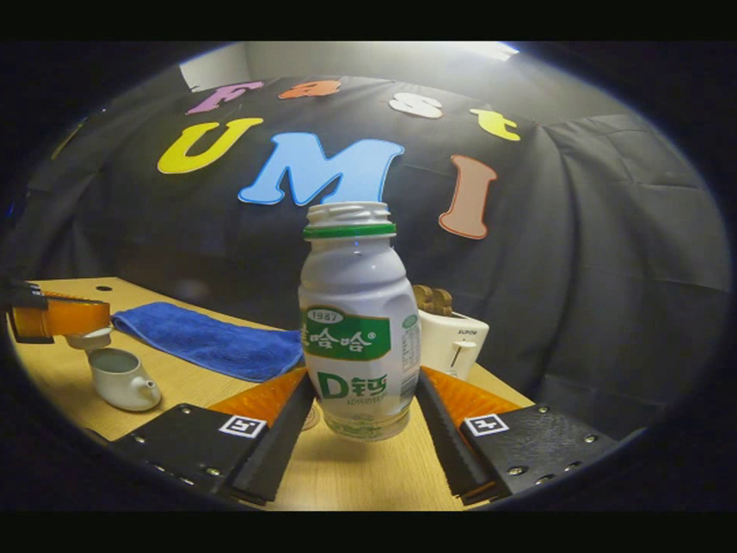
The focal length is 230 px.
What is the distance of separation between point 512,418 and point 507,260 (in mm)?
620

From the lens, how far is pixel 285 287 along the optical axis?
525 millimetres

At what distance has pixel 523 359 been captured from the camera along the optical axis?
0.589 meters

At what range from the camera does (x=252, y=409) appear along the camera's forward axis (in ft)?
0.254

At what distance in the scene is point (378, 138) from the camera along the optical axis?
52.0 cm

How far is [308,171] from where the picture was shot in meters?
0.509

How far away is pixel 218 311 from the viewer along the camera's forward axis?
0.514 meters

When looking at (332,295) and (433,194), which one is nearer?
(332,295)

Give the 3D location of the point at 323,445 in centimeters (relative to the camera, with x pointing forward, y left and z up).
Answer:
(16.7, 4.1, -19.1)

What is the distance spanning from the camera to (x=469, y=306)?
1.866ft

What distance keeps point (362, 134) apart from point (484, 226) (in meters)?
0.433

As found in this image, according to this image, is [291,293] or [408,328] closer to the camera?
[408,328]

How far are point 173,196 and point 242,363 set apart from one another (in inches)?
26.00

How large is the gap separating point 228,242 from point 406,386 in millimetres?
566

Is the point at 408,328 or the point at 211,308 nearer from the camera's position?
the point at 408,328

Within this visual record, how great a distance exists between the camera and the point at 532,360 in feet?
1.942

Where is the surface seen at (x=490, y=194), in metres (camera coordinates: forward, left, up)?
(0.557, -0.357, 0.275)

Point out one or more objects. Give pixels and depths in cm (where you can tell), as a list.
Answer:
- water bottle (357,323)
- table (348,475)
- blue towel (209,342): 28.1 cm
- white teapot lid (89,336)
